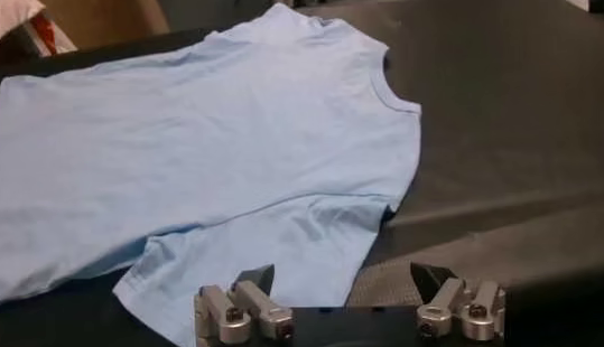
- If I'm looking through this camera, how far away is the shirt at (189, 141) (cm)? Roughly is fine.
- 41cm.
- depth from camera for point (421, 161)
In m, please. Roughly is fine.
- 0.33m.
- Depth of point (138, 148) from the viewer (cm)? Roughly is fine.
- 41cm.
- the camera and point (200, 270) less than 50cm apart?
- Yep.
